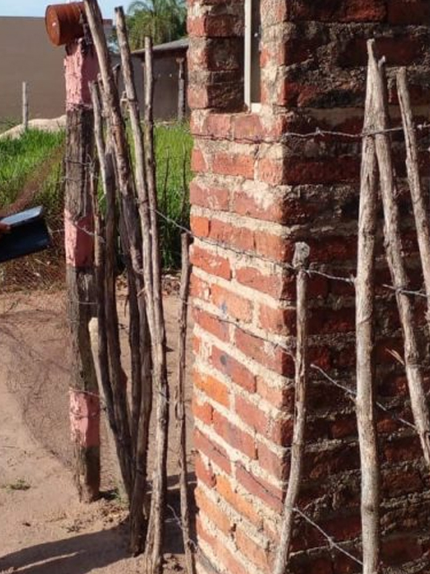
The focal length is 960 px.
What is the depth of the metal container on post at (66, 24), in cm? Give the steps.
Opposite edges: (64, 2), (64, 45)
True span ~ 15.6 cm
Span in the image = 45 - 2 = 43 px
Depth = focal length * true span / span in the image = 960 * 15.6 / 43 = 348.3 cm
